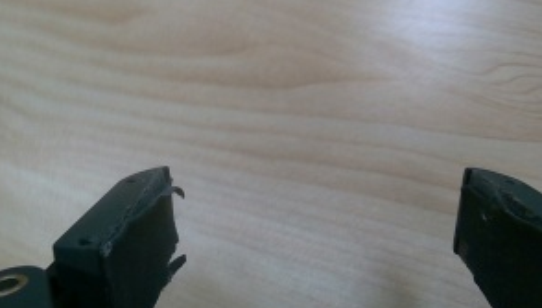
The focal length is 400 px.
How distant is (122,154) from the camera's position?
5.55 inches

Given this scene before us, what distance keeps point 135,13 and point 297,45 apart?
2.87 inches

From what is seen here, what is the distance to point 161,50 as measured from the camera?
6.59 inches

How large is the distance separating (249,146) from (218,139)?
1.2 centimetres

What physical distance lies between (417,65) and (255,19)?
0.237ft

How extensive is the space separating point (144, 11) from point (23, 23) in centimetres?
5.1

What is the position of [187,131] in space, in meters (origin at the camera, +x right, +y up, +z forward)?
(-0.030, 0.008, 0.146)

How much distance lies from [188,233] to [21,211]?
55mm

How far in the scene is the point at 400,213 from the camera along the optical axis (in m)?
0.130

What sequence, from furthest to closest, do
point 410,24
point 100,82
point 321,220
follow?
point 410,24, point 100,82, point 321,220

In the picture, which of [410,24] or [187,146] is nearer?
[187,146]

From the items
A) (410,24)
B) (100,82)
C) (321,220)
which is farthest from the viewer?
(410,24)

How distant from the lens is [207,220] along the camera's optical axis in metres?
0.128

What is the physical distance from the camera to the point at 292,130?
14.7cm

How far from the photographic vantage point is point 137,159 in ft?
0.458

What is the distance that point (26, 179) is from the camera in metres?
0.135

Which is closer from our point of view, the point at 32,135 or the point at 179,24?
the point at 32,135

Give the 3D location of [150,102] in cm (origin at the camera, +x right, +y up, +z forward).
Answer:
(-4.5, 1.9, 15.3)

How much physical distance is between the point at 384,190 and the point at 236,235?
0.170ft

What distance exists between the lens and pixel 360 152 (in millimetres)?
143

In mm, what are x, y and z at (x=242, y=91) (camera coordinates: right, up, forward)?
(-11, 24, 157)

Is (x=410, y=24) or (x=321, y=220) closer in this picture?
(x=321, y=220)

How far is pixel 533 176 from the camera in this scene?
0.139 meters
